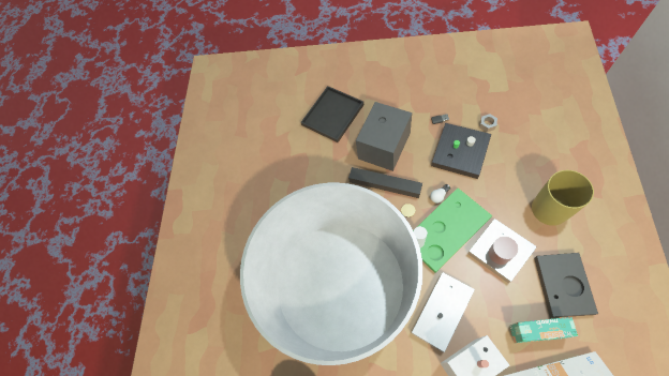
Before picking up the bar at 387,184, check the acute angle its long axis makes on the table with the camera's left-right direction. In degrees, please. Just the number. 18
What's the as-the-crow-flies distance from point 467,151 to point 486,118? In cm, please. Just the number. 7.8
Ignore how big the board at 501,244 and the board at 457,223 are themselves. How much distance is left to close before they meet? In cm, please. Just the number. 0.6
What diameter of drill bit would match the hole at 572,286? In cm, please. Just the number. 3.0
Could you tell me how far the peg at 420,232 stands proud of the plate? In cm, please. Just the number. 4.7
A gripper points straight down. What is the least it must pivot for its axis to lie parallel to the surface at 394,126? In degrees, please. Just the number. 90
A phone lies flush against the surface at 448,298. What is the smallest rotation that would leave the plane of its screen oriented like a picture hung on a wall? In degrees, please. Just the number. 90
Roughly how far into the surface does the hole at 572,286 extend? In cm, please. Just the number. 0.8
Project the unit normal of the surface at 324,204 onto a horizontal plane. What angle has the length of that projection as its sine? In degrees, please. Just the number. 83
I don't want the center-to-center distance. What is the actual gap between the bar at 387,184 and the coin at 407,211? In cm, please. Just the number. 1.4
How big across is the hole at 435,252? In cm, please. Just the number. 2.5
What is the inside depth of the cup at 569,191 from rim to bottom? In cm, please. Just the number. 7.0
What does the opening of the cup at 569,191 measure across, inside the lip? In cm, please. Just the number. 5.6
